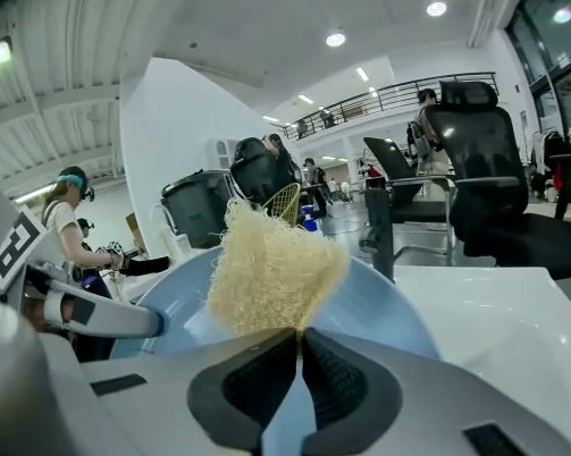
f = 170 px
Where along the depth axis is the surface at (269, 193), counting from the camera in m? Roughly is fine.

Around 1.3 m.

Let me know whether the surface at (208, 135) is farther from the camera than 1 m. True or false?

True.

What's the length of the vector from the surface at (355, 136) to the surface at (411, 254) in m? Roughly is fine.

Around 4.7 m.

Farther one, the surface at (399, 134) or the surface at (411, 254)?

The surface at (399, 134).

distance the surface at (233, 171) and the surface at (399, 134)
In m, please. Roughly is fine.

Around 4.9 m.

